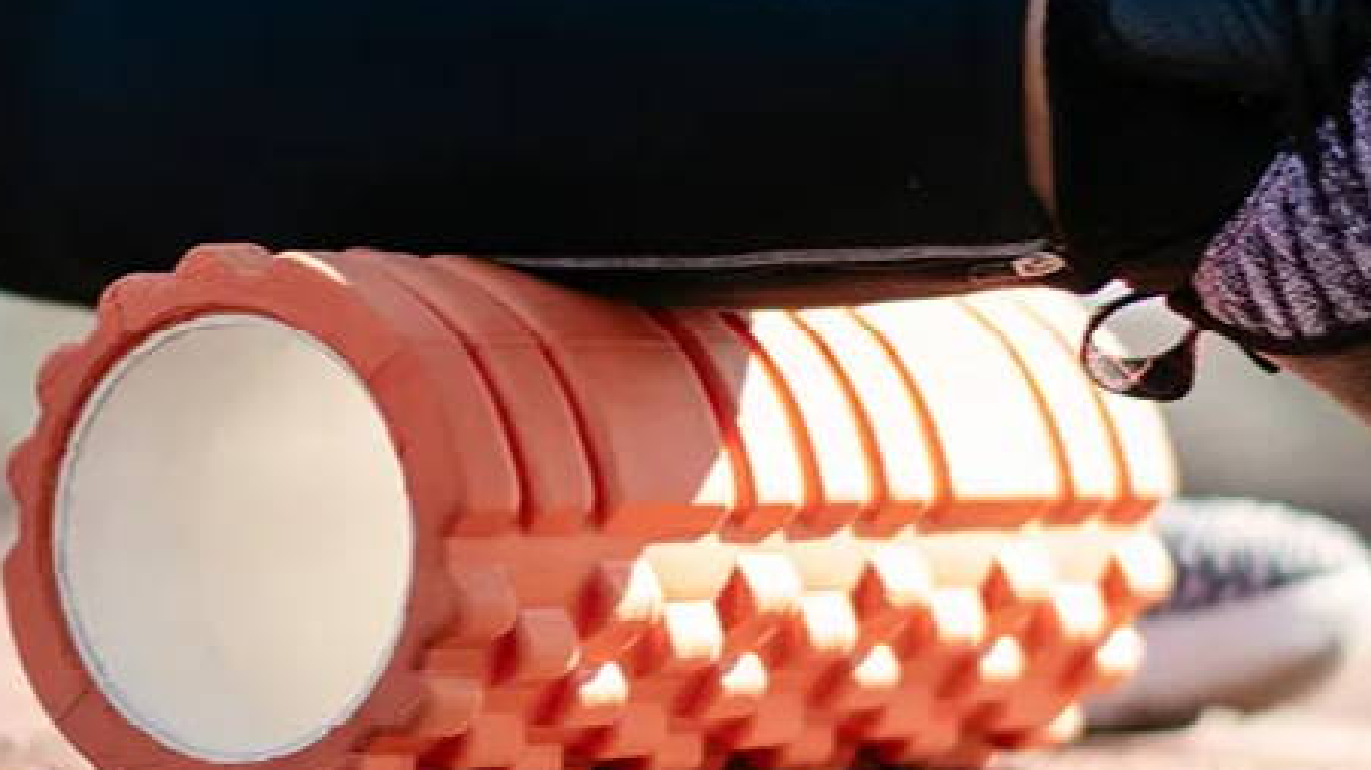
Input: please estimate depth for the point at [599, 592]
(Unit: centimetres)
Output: approx. 125.2 centimetres
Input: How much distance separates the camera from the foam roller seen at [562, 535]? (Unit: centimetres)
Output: approx. 124.1 centimetres
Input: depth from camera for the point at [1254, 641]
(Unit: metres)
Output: approx. 1.640 metres
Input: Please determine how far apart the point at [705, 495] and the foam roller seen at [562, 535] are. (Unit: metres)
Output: approx. 0.049 metres
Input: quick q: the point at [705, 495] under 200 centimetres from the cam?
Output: yes
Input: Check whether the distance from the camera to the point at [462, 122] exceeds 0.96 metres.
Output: yes
